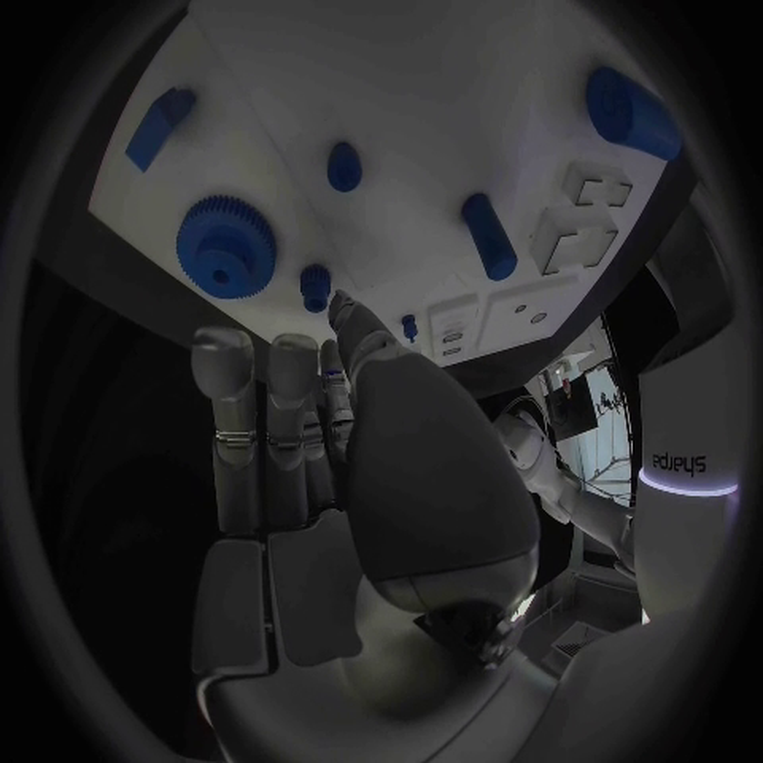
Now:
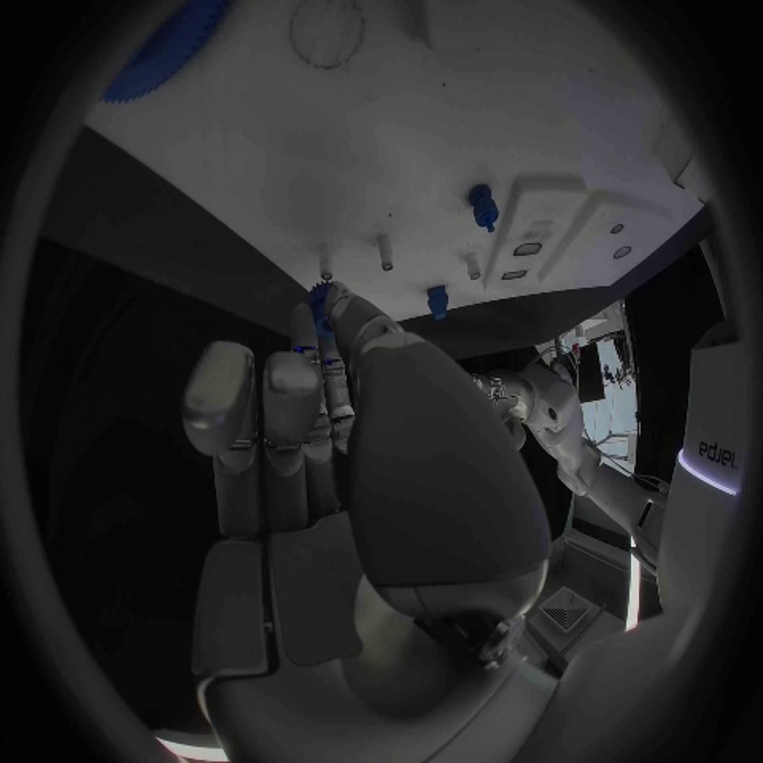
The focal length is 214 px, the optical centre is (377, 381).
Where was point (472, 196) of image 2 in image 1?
moved
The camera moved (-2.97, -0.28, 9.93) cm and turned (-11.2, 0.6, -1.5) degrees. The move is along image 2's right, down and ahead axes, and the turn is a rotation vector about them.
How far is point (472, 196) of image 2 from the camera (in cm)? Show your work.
Match in image 1: it moved, so can't triangulate
Depth by eye: about 9.8 cm
